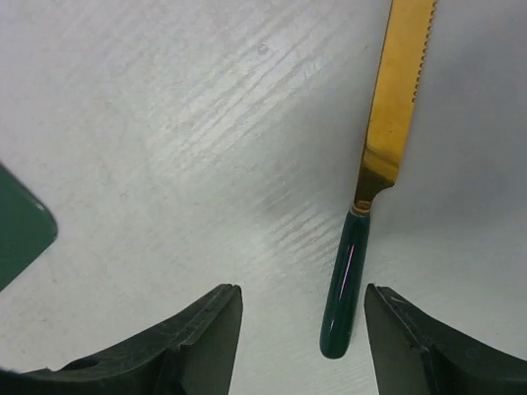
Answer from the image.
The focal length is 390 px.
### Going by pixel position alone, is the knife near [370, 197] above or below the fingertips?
In the 2D image, the knife near [370, 197] is above the fingertips.

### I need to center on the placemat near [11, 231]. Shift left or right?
The placemat near [11, 231] lies to the gripper's left.

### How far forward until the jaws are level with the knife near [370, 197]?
Along where the gripper points, the separation between its tips and the knife near [370, 197] is 3.2 centimeters.

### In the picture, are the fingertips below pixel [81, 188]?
Yes.

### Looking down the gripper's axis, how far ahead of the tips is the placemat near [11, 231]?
Depth-wise, along the approach, the placemat near [11, 231] lies in front of the fingers by 5.0 centimeters.

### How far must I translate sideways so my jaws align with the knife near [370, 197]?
Measured left/right from the fingertips, the knife near [370, 197] sits 3.0 centimeters to the right.

